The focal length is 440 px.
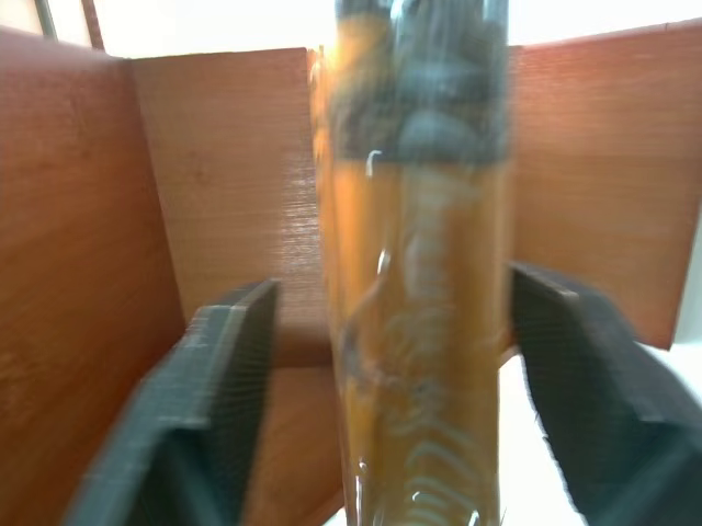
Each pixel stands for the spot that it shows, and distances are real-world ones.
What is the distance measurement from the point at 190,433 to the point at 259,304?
0.101 feet

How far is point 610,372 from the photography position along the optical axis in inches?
2.55

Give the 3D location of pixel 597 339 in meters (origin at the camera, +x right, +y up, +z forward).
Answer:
(0.039, -0.012, 0.068)

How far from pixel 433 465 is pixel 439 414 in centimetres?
1.1

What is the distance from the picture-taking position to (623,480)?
6.4 cm

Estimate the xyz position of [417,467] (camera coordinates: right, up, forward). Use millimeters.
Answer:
(12, -36, 77)

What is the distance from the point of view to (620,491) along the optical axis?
6.4cm

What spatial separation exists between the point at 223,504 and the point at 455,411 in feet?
0.132

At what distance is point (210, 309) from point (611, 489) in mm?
73

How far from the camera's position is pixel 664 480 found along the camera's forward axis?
59mm

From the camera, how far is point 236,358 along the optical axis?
70 millimetres

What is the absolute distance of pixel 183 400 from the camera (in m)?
0.062

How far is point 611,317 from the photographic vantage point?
0.229ft

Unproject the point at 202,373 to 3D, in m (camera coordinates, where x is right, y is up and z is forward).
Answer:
(-0.022, -0.016, 0.065)

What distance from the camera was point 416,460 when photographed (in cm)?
7.6

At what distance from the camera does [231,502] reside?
71 mm

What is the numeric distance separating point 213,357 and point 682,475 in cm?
6.8
